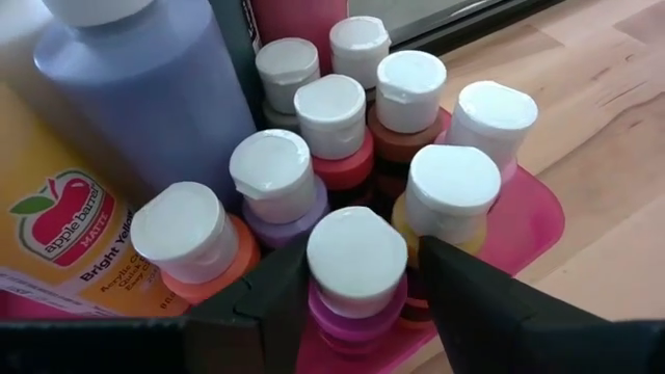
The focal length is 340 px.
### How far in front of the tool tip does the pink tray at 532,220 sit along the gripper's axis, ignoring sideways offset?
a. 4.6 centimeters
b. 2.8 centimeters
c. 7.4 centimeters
b

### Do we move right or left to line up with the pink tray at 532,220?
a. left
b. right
b

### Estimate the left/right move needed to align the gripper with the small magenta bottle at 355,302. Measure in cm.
0.5 centimeters to the left

